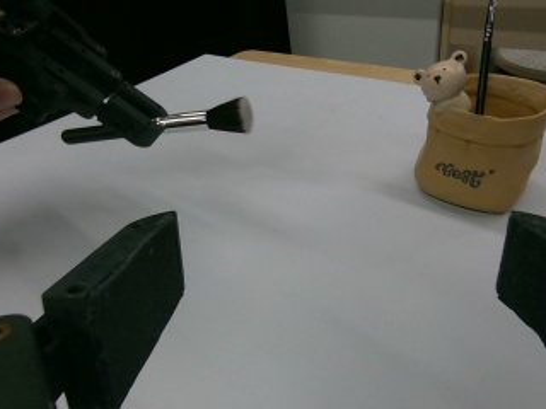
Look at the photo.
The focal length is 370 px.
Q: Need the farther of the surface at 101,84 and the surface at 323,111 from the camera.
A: the surface at 323,111
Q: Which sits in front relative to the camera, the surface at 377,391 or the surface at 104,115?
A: the surface at 377,391
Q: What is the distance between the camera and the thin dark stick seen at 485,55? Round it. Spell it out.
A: twenty-five centimetres
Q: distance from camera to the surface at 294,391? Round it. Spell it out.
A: nineteen centimetres
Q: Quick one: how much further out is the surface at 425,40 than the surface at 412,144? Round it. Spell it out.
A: one hundred four centimetres
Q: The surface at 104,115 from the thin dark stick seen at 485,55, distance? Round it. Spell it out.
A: twenty-seven centimetres
